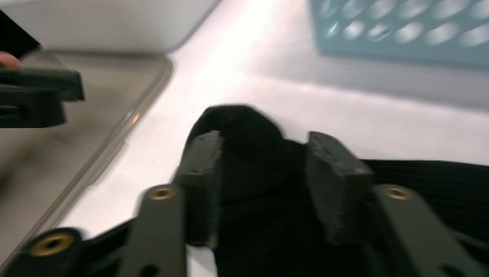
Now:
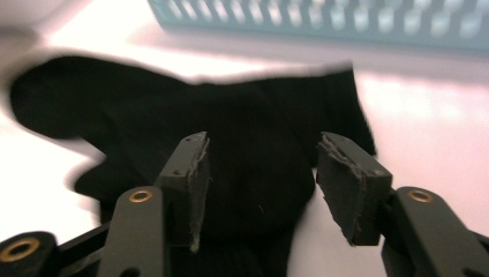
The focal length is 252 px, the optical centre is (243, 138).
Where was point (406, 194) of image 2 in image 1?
on the gripper
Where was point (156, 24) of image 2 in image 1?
[310, 51]
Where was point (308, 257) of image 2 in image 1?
out of view
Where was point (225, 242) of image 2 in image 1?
moved
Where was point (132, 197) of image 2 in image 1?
on the gripper
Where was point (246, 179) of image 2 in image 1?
moved
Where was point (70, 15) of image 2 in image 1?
[201, 37]
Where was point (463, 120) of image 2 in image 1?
out of view
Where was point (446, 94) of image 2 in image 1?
out of view
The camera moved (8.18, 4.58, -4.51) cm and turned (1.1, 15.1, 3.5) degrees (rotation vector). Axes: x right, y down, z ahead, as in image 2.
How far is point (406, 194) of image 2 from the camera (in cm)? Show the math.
Match in image 1: it moves with the camera, so can't triangulate
Depth ~ 6.3 cm
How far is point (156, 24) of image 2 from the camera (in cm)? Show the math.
Match in image 1: (310, 51)
Lens distortion: small
With the camera's turn undone = (310, 51) rotated by (-1.1, -15.1, -3.5) degrees = (237, 57)
Disparity in x = 237 - 156 = 81 px
Pixels from centre = 237 - 243 = -6 px
Depth = (focal length * move right - pixels from centre * move ahead) / disparity = (252 * 8.18 - (-6) * (-4.51)) / 81 = (2061.36 - 27.06) / 81 = 2034.3 / 81 = 25.1 cm
